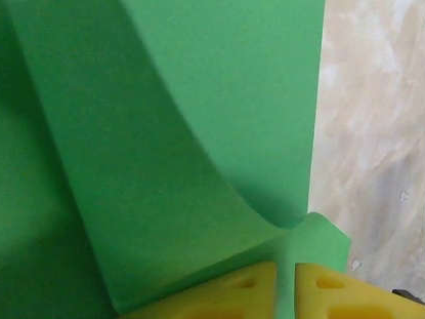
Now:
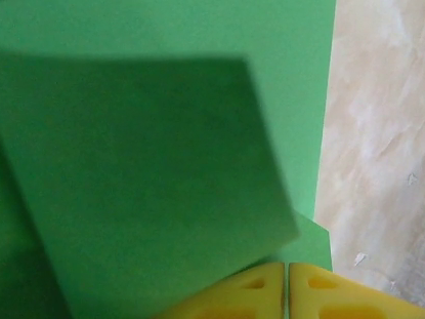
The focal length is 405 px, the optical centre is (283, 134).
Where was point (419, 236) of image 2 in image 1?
[412, 254]
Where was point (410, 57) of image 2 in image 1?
[400, 84]
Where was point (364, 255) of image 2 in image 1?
[359, 263]
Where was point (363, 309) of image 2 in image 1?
on the gripper
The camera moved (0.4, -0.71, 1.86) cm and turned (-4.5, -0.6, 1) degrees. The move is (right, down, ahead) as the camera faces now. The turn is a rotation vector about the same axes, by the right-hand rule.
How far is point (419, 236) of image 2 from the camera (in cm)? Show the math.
Match in image 1: (412, 254)
Lens distortion: small
With the camera's turn undone = (412, 254) rotated by (4.5, 0.6, -1) degrees = (416, 218)
Parallax in y = 218 − 236 = -18 px
Pixels from centre = 218 − 134 = 84 px
Depth = (focal length × move down − pixels from centre × move ahead) ÷ parallax = (405 × (-0.71) − 84 × 1.86) ÷ (-18) = (-287.55 − 156.24) ÷ (-18) = -443.79 ÷ (-18) = 24.7 cm
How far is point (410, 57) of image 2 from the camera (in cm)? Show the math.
Match in image 1: (400, 84)
Lens distortion: small
With the camera's turn undone = (400, 84) rotated by (4.5, 0.6, -1) degrees = (405, 49)
Parallax in y = 49 − 57 = -8 px, too small to triangulate
Depth ≈ 14.2 cm
